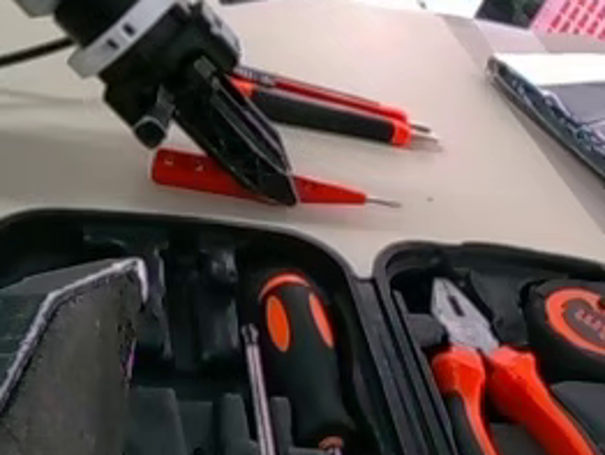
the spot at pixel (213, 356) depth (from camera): 321 mm.
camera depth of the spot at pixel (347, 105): 538 mm.
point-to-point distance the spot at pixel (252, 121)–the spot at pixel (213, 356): 140 mm.
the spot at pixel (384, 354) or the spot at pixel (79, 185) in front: The spot at pixel (384, 354).
